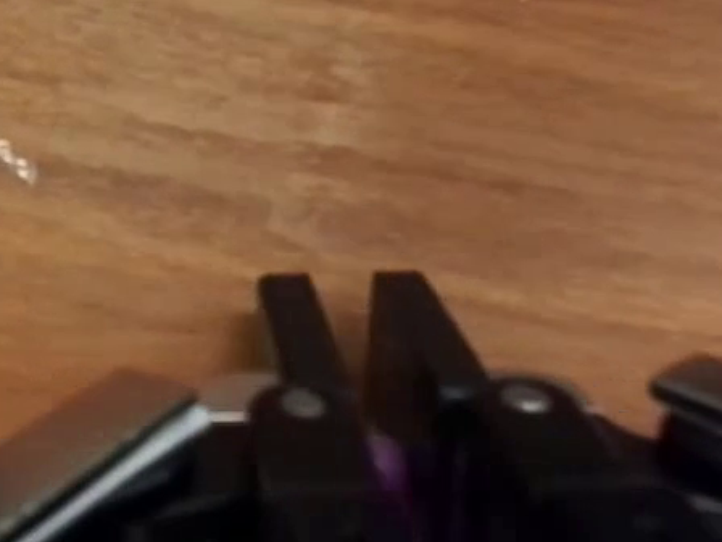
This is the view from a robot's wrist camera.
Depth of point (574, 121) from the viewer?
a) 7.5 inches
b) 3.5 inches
a
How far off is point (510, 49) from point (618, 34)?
0.7 inches
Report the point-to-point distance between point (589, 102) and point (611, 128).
0.2 inches
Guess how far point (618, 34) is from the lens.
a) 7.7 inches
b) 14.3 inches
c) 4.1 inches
a
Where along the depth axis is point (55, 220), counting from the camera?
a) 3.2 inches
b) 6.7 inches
b
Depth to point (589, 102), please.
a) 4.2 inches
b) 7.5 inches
b
